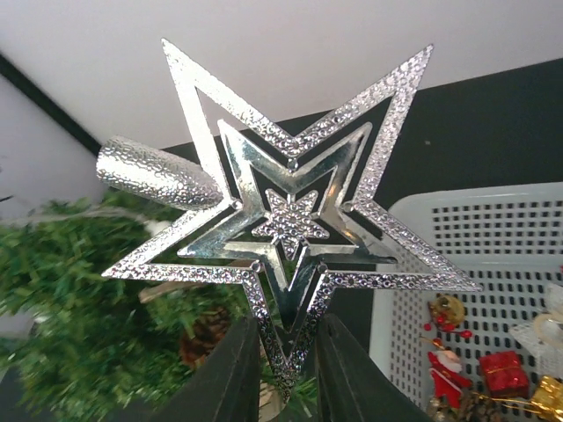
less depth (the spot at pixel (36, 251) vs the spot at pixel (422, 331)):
The spot at pixel (36, 251)
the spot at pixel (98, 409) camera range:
8.2 inches
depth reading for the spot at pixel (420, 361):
14.3 inches
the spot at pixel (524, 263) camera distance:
15.6 inches
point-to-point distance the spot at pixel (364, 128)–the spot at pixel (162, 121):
33.6 inches
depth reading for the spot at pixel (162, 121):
33.3 inches
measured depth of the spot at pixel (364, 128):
3.0 inches
